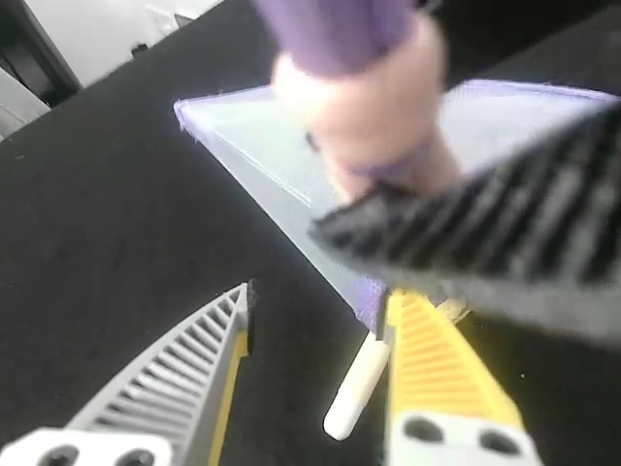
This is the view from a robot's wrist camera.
Operator: Let me know the depth of the white stick located at (356, 388). Roughly is fine. Write numbers in words.
Robot: nineteen centimetres
Operator: Can you measure the white stick located at (356, 388) to the point at (478, 375)? Roughly is fine. Write numbers in words.
Robot: eleven centimetres
Operator: Can you tell me whether the point at (47, 304) or the point at (478, 375) is closer to the camera?
Robot: the point at (478, 375)
Operator: Figure out whether the point at (602, 398) or the point at (141, 166) is nearer the camera.
Robot: the point at (602, 398)
